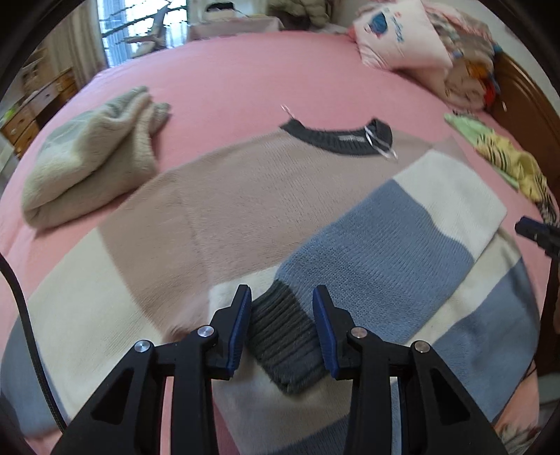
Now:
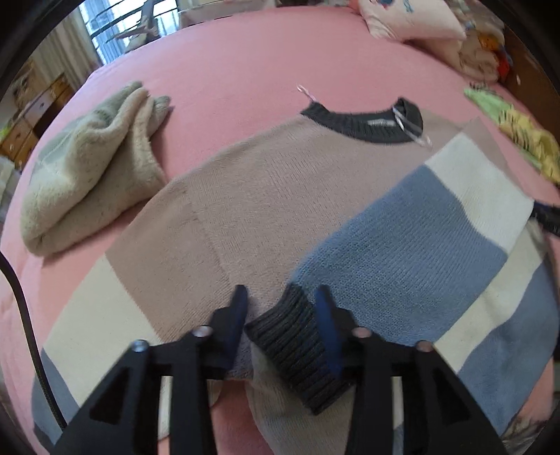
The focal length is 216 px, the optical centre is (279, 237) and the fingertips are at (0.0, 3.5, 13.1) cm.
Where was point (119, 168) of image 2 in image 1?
[120, 157]
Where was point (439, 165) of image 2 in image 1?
[407, 180]
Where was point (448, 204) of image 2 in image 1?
[417, 215]
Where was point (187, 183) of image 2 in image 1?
[177, 175]
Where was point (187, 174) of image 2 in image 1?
[177, 168]
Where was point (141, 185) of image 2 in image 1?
[137, 172]
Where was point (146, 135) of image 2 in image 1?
[147, 132]
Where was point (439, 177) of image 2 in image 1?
[408, 190]
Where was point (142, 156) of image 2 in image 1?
[142, 148]
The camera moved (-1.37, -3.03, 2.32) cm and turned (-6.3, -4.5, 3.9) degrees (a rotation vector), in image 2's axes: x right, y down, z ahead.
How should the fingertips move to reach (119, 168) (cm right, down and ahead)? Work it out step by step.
Match in image 1: (120, 157)
Lens distortion: too large to triangulate
Depth ≈ 14.7 cm
Right of the camera ≈ -14.3 cm
Down from the camera ≈ -6.2 cm
Offset = (right, down, depth) - fingertips = (-14.3, -6.2, 14.7) - (0.0, 3.5, 13.1) = (-14.3, -9.7, 1.6) cm
Between the fingers? no
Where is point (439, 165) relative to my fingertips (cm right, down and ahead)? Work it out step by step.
Match in image 1: (407, 180)
Lens distortion: too large to triangulate
Depth ≈ 17.2 cm
Right of the camera ≈ 17.0 cm
Down from the camera ≈ -7.6 cm
Offset = (right, down, depth) - fingertips = (17.0, -7.6, 17.2) - (0.0, 3.5, 13.1) = (17.0, -11.1, 4.1) cm
Between the fingers? no
